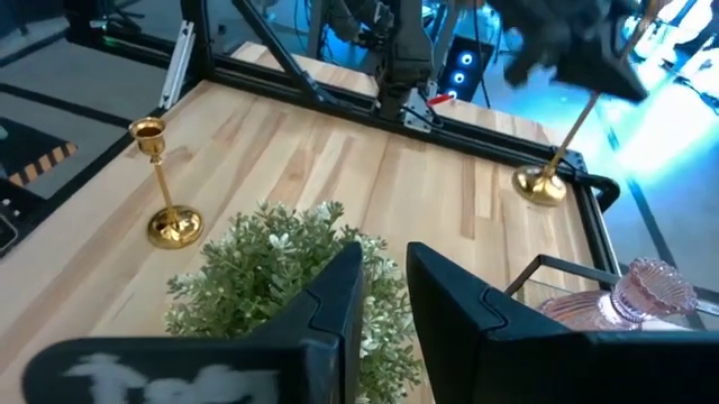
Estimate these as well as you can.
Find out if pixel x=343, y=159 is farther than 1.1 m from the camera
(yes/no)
no
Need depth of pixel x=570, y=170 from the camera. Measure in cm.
Looks like 65.7 cm.
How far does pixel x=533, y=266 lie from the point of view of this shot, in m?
Looks like 0.302 m.
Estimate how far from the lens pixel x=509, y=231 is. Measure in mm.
The camera is 556 mm from pixel x=509, y=231.
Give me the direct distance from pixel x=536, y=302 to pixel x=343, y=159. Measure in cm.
They're about 38.1 cm apart.
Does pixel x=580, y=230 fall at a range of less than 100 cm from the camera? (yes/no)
yes
